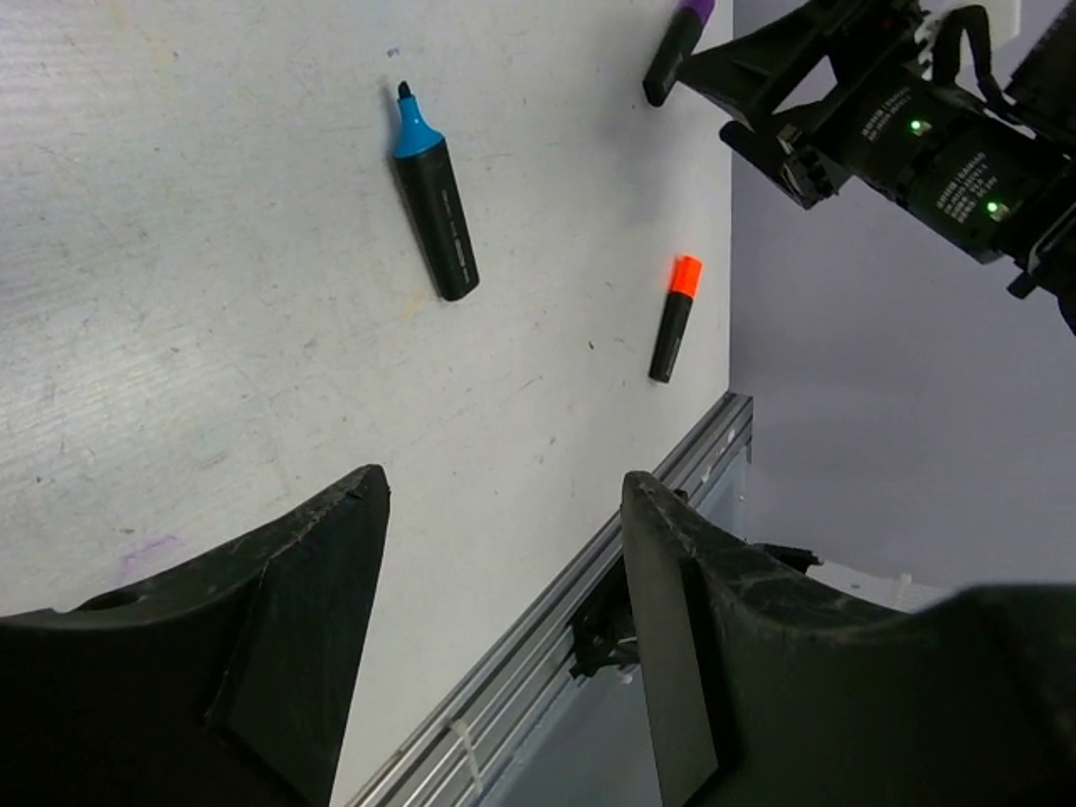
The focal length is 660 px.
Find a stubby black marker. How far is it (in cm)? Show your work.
Location: (421, 155)
Edges: (402, 83), (457, 300)
Size in the image = √((457 - 402)² + (300 - 83)²) = 224 px
Physical size ≈ 9.8 cm
Depth = focal length × physical size / size in the image = 660 × 9.8 / 224 = 28.9 cm
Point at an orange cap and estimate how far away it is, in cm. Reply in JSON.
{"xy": [690, 268], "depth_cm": 54.5}
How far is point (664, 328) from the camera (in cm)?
54.4
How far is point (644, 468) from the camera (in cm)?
57.2
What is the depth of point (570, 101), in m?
0.391
